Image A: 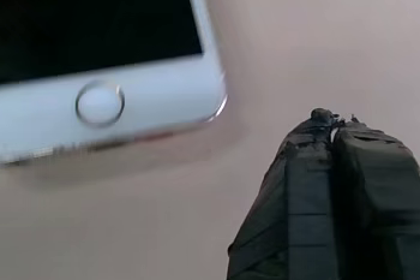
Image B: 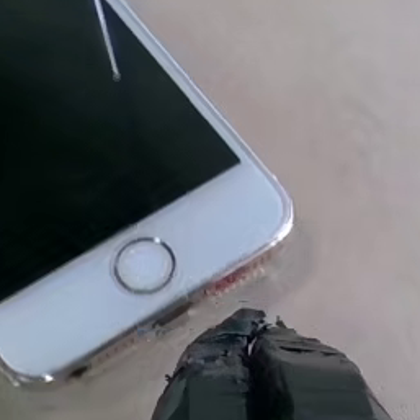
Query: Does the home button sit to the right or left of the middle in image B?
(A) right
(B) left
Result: B
